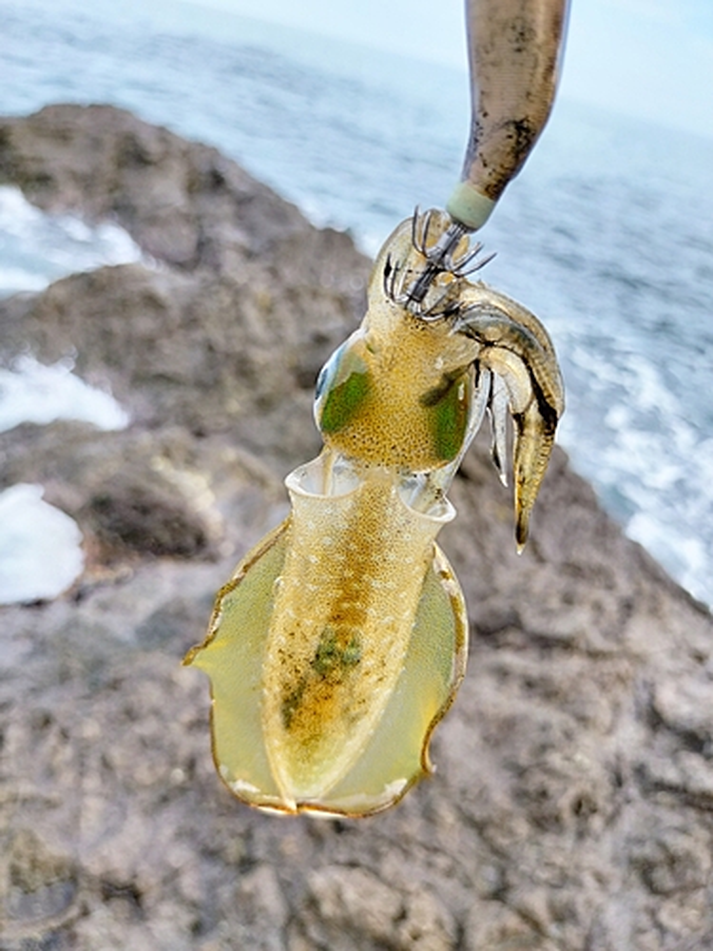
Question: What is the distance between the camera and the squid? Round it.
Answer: I'd say 29 cm.

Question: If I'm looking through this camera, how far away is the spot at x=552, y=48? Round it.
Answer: Somewhere near 21 cm.

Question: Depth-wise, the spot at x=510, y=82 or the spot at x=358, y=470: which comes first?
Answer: Pretty sure it's the spot at x=510, y=82.

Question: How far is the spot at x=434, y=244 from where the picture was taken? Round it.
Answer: 25 cm from the camera.

